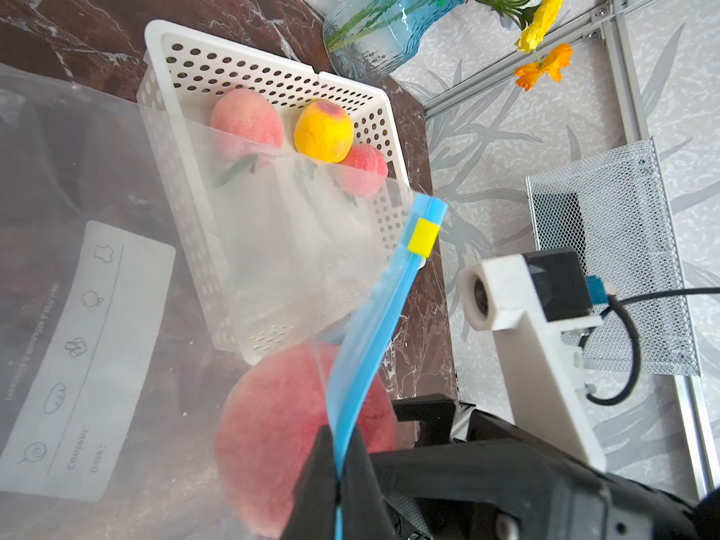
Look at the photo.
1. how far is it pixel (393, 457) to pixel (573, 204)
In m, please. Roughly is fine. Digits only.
0.66
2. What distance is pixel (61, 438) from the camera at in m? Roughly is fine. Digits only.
0.19
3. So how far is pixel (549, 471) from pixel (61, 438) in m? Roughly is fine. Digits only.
0.27
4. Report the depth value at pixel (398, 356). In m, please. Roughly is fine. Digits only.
0.54
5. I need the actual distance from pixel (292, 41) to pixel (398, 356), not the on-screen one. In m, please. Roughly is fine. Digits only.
0.50
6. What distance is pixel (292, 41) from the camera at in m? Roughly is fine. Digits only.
0.44
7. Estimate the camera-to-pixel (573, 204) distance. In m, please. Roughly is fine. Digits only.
0.61
